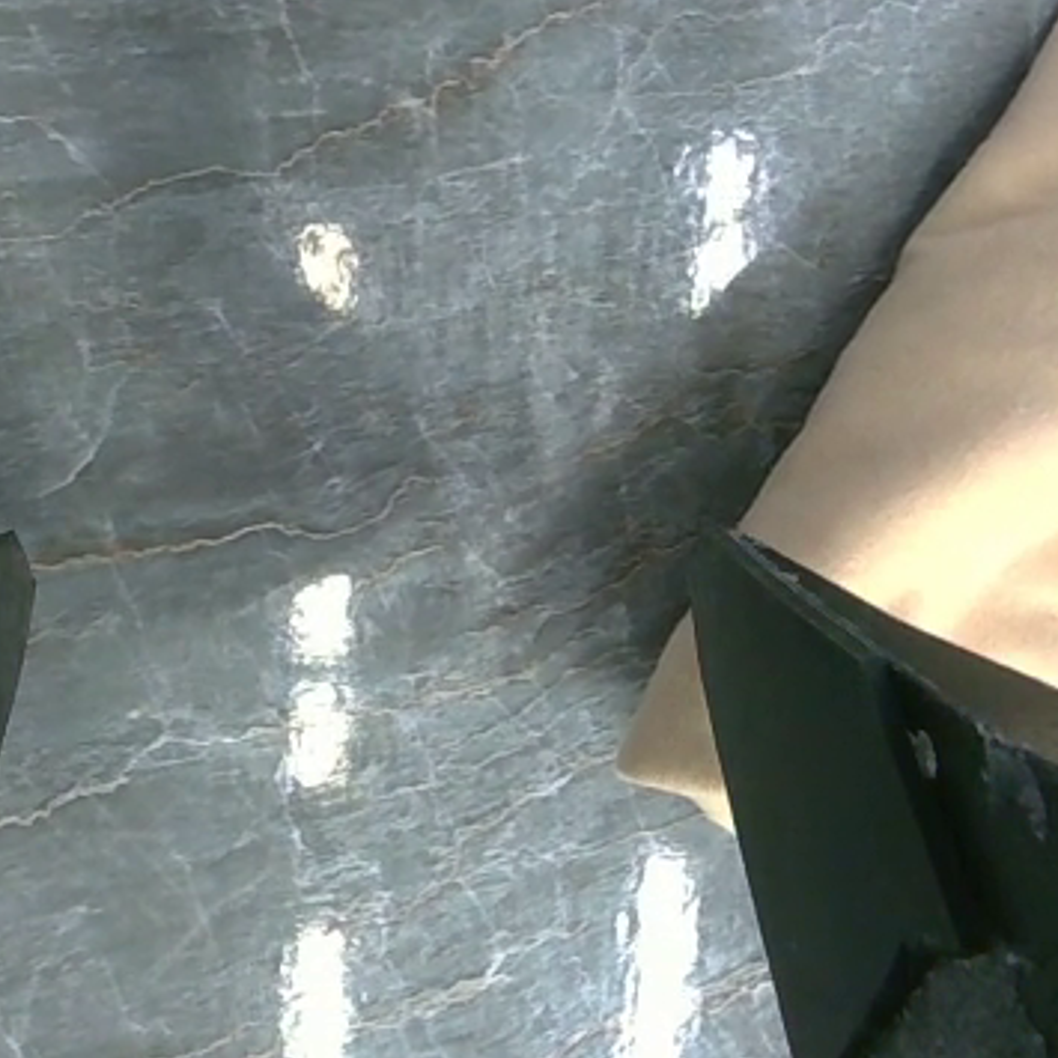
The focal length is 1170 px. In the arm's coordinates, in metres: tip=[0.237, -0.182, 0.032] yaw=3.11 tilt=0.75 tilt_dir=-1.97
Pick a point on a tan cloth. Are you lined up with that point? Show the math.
Tan cloth: at (1044, 460)
Spot straight below the gripper: (304, 515)
Error right in the picture ~ 0.106 m
Error up in the picture ~ 0.006 m
Picture right, in the arm's axes = (cos(yaw), sin(yaw)) = (cos(3.11), sin(3.11)) = (-1.000, 0.032)
Picture up, in the arm's axes = (-sin(yaw), cos(yaw)) = (-0.032, -1.000)
Move = error right * picture right + error up * picture up = 0.106 * (-1.000, 0.032) + 0.006 * (-0.032, -1.000) = (-0.106, -0.003) m
New position = tip + move = (0.237, -0.182) + (-0.106, -0.003) = (0.131, -0.185) m
Length of the move = sqrt((-0.106)**2 + (-0.003)**2) = 0.106 m
Lined up (within 0.02 m)? 0.106 >= 0.02, so no
